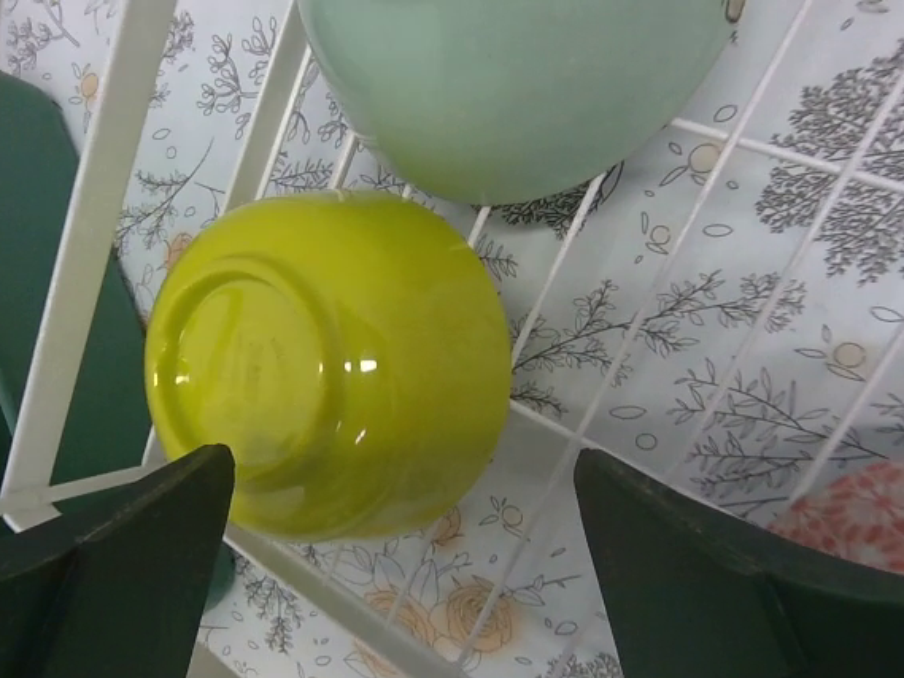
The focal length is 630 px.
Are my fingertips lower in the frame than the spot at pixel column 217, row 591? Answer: No
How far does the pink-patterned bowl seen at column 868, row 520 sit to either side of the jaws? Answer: Right by 3.7 inches
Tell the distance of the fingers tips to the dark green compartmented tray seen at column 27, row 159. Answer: 10.0 inches
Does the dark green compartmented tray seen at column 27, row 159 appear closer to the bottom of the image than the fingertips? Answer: No
